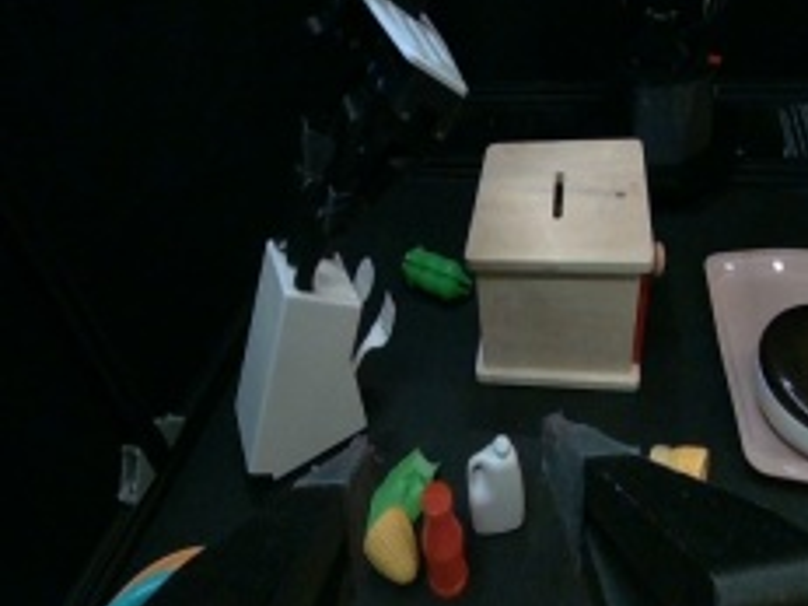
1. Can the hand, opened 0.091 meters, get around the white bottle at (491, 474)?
yes
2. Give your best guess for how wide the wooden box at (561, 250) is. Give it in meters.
0.146 meters
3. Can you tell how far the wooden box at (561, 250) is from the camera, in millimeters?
450 millimeters
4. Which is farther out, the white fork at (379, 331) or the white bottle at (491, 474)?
the white fork
